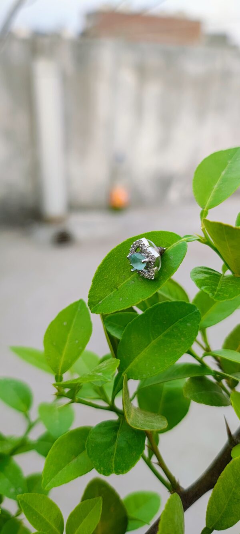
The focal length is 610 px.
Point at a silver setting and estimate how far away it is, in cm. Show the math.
Pixel: (148, 256)
Edges: (140, 238), (154, 278)
Apparent size = √((154 − 140)² + (278 − 238)²) = 42 px
True size ≈ 1.8 cm
Distance from the camera = focal length × true size ÷ apparent size = 610 × 1.8 ÷ 42 = 26.1 cm
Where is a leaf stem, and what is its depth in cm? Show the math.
Pixel: (162, 462)
Edges: (146, 430), (177, 489)
Apparent size = √((177 − 146)² + (489 − 430)²) = 67 px
True size ≈ 3.3 cm
Distance from the camera = focal length × true size ÷ apparent size = 610 × 3.3 ÷ 67 = 30.0 cm
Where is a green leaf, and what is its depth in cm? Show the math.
Pixel: (128, 282)
Edges: (89, 305), (183, 241)
Apparent size = √((183 − 89)² + (305 − 241)²) = 114 px
True size ≈ 4.8 cm
Distance from the camera = focal length × true size ÷ apparent size = 610 × 4.8 ÷ 114 = 25.7 cm
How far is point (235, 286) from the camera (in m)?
0.25
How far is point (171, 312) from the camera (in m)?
0.26
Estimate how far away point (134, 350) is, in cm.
27.0
